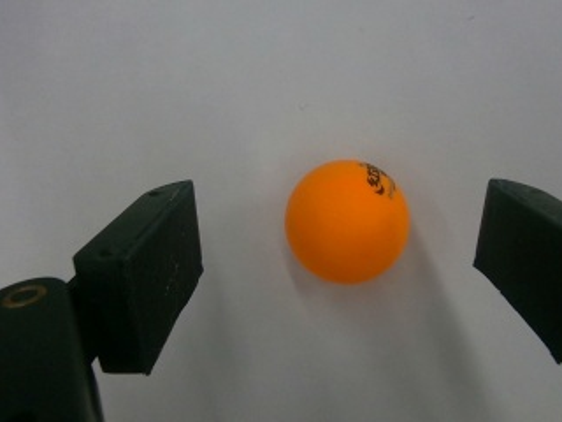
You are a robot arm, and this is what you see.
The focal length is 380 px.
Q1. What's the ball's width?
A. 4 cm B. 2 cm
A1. A

